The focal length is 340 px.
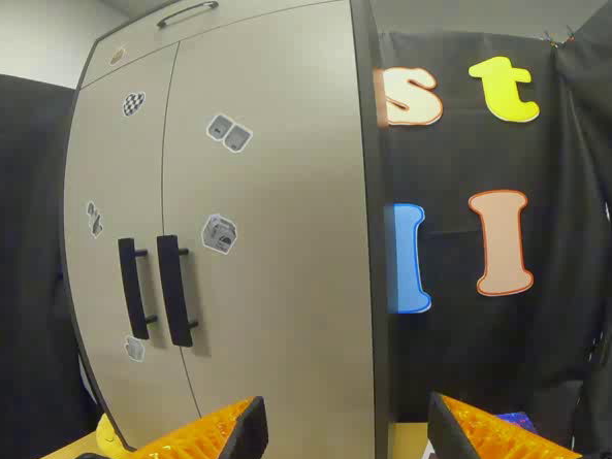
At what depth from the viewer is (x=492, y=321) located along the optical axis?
0.760 meters

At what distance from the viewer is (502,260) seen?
76.2 centimetres

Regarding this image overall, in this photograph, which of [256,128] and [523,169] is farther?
[523,169]

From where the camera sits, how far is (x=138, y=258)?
40.5 centimetres

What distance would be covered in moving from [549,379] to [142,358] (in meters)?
1.022

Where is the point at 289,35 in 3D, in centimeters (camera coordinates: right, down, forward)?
(-2.9, -27.8, 35.0)

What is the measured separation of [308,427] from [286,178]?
335 millimetres

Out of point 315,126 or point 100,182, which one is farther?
point 100,182

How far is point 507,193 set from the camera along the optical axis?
0.768m

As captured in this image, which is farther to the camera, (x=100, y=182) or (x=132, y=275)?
(x=100, y=182)

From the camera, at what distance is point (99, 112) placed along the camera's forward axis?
0.452 metres

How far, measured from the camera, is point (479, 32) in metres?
0.821

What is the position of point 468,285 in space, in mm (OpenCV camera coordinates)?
(424, 160, 779)

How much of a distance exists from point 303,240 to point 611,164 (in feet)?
2.723

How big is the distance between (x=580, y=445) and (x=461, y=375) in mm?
480

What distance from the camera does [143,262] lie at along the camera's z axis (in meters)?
0.403

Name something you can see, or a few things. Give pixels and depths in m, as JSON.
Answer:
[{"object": "shoe cabinet", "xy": [230, 225], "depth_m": 0.362}]

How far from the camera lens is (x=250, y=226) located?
13.96 inches
